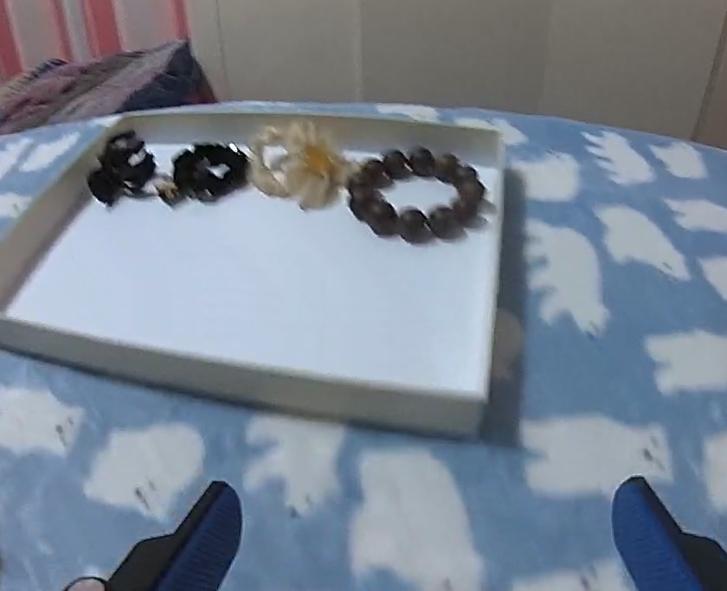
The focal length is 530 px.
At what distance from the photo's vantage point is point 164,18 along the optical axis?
1.611 m

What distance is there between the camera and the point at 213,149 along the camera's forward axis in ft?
1.285

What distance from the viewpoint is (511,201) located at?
0.364 m

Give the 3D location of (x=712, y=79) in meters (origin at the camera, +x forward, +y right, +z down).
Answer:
(0.953, 0.775, -0.517)

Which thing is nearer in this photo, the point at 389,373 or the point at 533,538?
the point at 533,538

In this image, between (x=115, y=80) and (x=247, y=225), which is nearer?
(x=247, y=225)

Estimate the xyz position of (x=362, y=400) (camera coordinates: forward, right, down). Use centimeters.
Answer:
(22.7, -0.1, 4.5)

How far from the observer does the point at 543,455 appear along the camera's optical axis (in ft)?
0.741

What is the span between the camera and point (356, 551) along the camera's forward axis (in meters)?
0.199

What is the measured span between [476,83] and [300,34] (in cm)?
40.3

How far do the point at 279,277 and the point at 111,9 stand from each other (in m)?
1.863

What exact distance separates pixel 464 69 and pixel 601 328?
96.2 centimetres

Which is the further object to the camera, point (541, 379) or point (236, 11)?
point (236, 11)

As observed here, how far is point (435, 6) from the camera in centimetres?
99.4

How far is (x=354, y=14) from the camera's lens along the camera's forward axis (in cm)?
102.9

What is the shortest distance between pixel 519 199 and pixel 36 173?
43.5cm

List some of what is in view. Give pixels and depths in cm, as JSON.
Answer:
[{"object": "blanket", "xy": [724, 391], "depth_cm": 23.9}]

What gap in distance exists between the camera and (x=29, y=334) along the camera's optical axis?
0.856 ft
